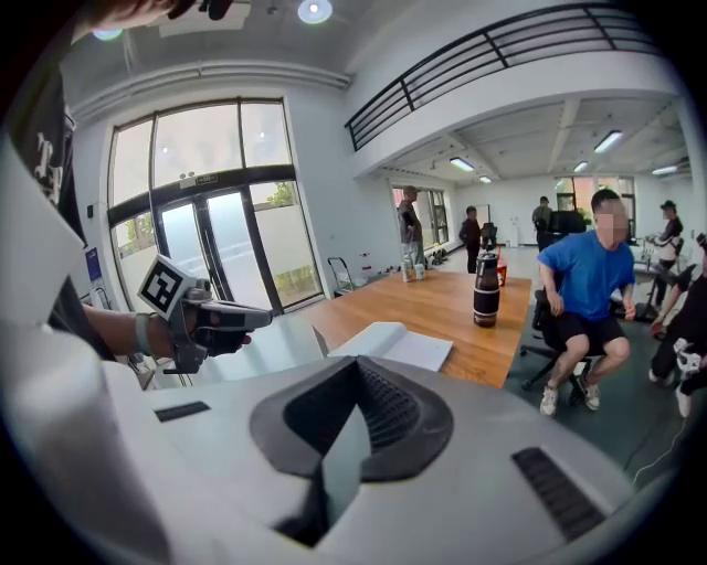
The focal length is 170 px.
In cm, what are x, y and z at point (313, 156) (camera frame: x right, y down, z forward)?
(-83.6, -236.0, 276.6)

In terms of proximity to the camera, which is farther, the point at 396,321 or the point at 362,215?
the point at 362,215

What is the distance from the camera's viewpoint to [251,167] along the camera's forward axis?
2.392 metres

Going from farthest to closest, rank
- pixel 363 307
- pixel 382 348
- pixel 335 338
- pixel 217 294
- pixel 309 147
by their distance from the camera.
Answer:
pixel 309 147, pixel 217 294, pixel 363 307, pixel 335 338, pixel 382 348

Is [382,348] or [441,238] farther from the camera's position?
[441,238]

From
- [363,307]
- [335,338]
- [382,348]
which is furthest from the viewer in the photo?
[363,307]

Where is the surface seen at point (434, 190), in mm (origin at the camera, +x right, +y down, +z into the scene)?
(2738, -3045, 5119)

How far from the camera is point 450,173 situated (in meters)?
4.535

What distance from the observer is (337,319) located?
0.843 m

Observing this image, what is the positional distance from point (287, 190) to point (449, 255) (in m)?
5.389

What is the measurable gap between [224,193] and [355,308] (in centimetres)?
308.4

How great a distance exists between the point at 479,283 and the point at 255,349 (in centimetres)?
267.7

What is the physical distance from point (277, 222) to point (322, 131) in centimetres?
212.1

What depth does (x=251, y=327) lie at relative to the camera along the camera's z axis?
8.61 inches

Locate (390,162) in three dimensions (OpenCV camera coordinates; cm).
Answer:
(79.6, -266.8, 338.5)

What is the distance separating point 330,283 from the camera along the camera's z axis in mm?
3272

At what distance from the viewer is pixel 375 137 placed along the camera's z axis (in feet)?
8.040

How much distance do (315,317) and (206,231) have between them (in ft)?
9.110

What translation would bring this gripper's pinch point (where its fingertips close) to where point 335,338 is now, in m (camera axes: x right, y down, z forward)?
(-0.081, 0.204, 0.570)

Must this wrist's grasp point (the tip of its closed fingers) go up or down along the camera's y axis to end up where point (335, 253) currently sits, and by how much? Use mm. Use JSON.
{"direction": "up", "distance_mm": 532}

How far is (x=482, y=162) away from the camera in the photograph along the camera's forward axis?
3.167m

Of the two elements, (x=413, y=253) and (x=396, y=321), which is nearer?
(x=396, y=321)

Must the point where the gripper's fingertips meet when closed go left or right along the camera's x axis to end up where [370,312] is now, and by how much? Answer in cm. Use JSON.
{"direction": "right", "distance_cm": 8.1}

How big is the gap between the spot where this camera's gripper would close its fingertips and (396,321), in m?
0.640

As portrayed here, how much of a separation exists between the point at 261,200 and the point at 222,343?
10.678ft

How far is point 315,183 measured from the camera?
113.20 inches

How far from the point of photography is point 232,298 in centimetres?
253.3
